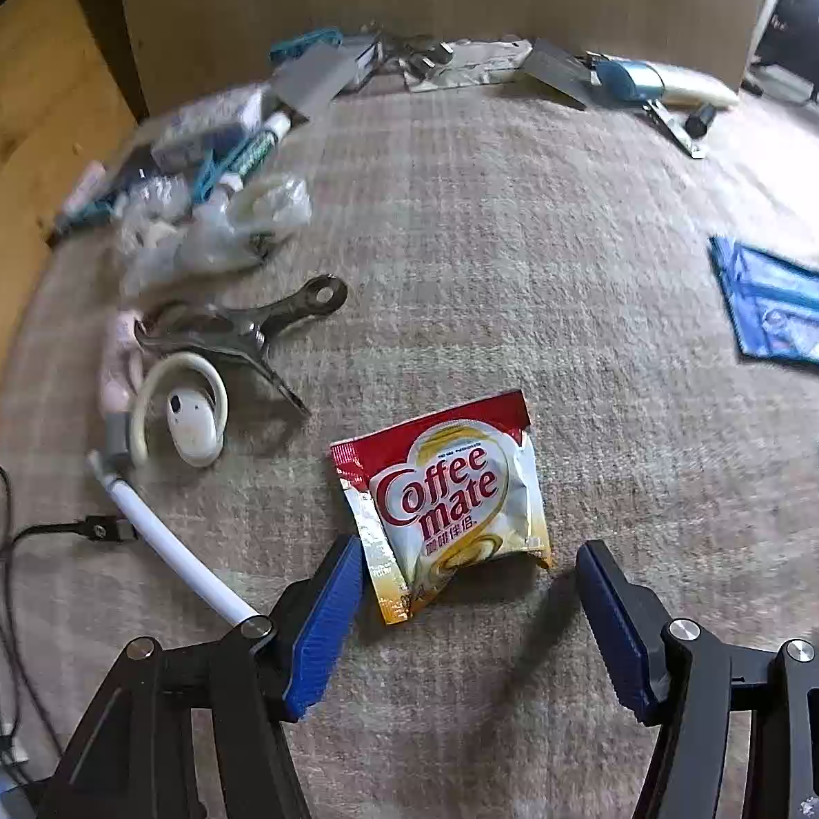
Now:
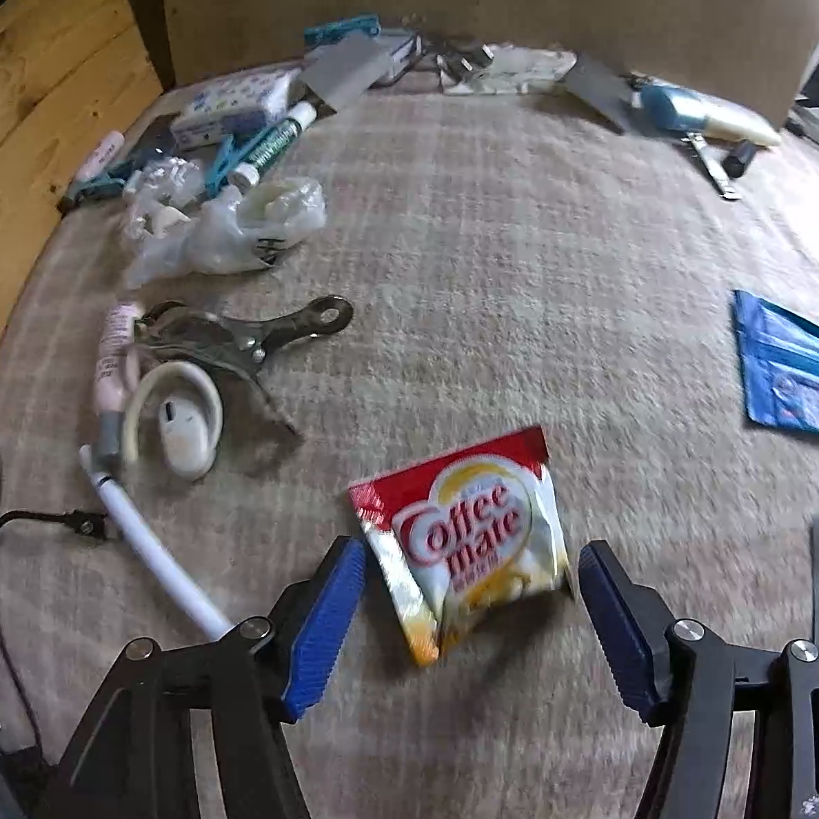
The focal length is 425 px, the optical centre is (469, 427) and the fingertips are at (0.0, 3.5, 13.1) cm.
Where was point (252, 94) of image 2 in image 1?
[227, 112]
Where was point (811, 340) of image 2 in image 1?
[793, 277]
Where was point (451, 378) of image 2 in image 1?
[448, 341]
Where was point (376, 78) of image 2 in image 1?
[343, 85]
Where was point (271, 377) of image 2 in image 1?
[272, 361]
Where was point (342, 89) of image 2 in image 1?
[313, 98]
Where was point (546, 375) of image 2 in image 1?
[539, 328]
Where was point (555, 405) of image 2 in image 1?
[552, 354]
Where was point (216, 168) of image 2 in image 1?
[200, 182]
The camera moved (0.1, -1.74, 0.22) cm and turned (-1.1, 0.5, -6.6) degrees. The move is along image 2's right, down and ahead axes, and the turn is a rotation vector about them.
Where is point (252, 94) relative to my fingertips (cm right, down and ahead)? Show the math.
In image 1: (227, 112)
Lens distortion: too large to triangulate
Depth ≈ 16.2 cm
Right of the camera ≈ -12.4 cm
Down from the camera ≈ -19.1 cm
From the fingertips = (right, down, depth) − fingertips = (-12.4, -19.1, 16.2) − (0.0, 3.5, 13.1) = (-12.4, -22.6, 3.1) cm
Would closing now pinch that exact spot? no
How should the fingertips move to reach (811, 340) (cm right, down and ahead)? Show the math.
In image 1: (793, 277)
Lens distortion: too large to triangulate
Depth ≈ 16.3 cm
Right of the camera ≈ 17.6 cm
Down from the camera ≈ -4.5 cm
From the fingertips = (right, down, depth) − fingertips = (17.6, -4.5, 16.3) − (0.0, 3.5, 13.1) = (17.6, -8.0, 3.2) cm
Would closing now pinch that exact spot? no
